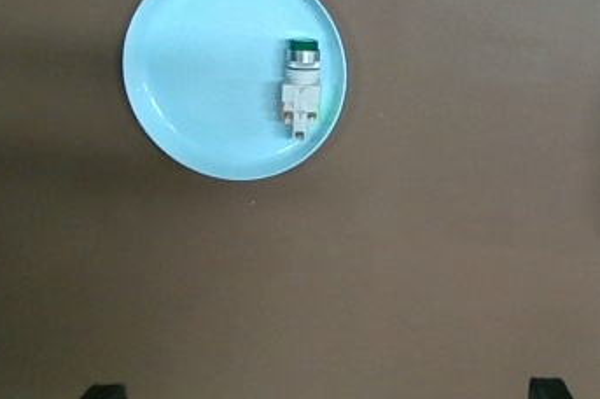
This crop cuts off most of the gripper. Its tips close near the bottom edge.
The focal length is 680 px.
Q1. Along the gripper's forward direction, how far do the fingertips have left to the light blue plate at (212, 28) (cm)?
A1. 41.2

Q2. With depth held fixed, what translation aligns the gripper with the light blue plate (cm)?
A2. 12.6 left / 11.9 up

